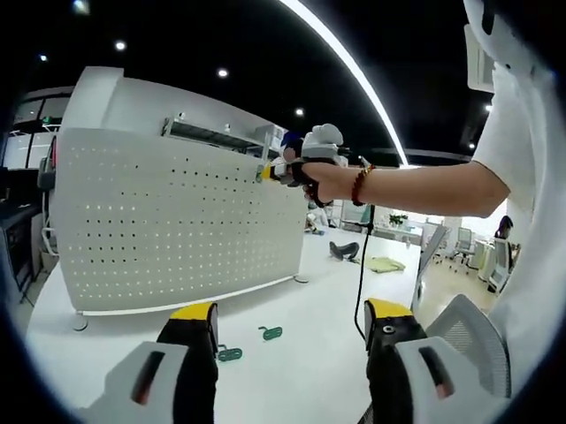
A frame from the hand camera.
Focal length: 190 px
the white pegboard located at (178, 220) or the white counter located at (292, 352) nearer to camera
The closer one is the white counter.
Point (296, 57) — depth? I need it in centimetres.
Close to 190.2 cm.
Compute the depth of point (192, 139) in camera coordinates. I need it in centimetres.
Depth: 234.8 cm.
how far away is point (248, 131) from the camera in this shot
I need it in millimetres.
The depth is 3156 mm.
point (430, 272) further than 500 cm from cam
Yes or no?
no
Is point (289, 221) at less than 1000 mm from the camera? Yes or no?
yes
